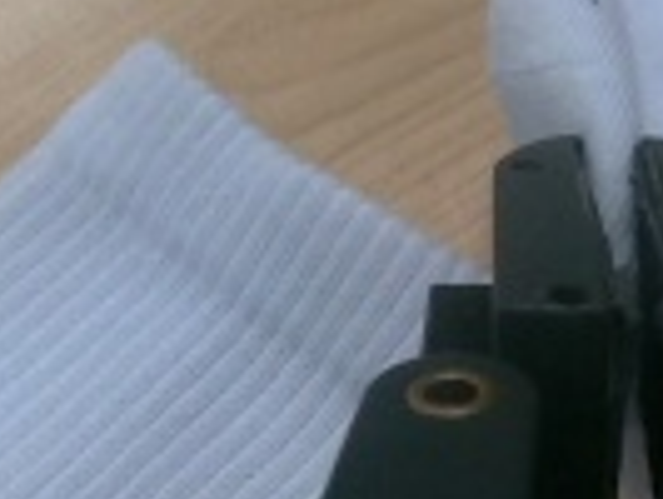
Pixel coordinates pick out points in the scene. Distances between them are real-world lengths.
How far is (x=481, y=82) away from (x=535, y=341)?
78 millimetres

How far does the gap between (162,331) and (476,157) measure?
0.050 metres

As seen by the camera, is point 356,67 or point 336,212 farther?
point 356,67

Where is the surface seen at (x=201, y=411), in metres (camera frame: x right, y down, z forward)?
(-0.013, 0.017, 0.116)

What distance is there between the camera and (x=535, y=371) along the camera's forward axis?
0.083 m

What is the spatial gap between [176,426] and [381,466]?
0.048m

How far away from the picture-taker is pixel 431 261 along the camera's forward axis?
0.403 feet

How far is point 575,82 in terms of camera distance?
132mm

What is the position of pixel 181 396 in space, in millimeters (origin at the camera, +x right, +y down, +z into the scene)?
(-15, 15, 118)

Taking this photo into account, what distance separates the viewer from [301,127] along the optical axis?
0.509ft

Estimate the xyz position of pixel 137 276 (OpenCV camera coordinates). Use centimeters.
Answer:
(-2.2, 0.3, 13.1)

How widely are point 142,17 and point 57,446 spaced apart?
0.071 m

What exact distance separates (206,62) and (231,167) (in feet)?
0.075

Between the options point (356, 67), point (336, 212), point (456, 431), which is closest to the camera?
point (456, 431)

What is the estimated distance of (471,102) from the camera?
153mm

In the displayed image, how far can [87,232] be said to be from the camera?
143 millimetres

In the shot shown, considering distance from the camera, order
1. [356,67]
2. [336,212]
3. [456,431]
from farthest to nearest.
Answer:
1. [356,67]
2. [336,212]
3. [456,431]

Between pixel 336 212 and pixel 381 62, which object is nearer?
pixel 336 212

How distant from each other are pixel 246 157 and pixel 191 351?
0.118 feet

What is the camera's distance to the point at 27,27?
170 mm

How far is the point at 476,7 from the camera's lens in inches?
6.36

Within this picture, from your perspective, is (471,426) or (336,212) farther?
(336,212)

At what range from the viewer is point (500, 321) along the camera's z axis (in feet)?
0.274
